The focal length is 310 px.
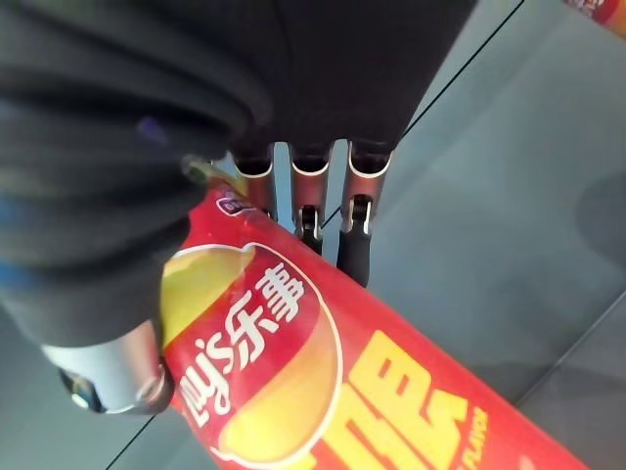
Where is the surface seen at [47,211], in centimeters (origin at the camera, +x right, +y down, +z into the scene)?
(-4.1, -0.6, 5.1)

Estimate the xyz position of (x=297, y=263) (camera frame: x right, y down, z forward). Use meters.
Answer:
(0.000, 0.004, 0.091)

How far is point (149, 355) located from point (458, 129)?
0.30 meters

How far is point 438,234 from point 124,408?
0.856 ft

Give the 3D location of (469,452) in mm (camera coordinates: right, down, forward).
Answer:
(42, 49, 75)

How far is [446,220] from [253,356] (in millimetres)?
244

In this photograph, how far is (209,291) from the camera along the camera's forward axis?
8.7cm

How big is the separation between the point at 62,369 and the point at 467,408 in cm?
10.0

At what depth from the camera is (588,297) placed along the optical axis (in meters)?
0.24

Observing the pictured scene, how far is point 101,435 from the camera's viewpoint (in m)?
0.35

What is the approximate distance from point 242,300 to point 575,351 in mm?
272

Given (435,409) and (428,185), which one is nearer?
(435,409)

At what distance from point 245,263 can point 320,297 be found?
24mm

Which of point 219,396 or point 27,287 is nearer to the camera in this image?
point 27,287

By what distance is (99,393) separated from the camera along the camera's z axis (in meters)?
0.07

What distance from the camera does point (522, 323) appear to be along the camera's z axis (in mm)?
250

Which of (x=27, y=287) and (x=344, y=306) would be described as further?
(x=344, y=306)

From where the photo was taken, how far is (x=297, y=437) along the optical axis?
71mm

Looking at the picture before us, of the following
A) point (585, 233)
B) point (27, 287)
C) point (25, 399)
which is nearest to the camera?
point (27, 287)

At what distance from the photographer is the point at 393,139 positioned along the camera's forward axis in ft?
0.29

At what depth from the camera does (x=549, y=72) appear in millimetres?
257

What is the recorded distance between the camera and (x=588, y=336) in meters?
0.23

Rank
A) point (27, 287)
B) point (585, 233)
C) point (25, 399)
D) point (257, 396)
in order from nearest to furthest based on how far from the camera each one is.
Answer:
point (27, 287)
point (257, 396)
point (585, 233)
point (25, 399)
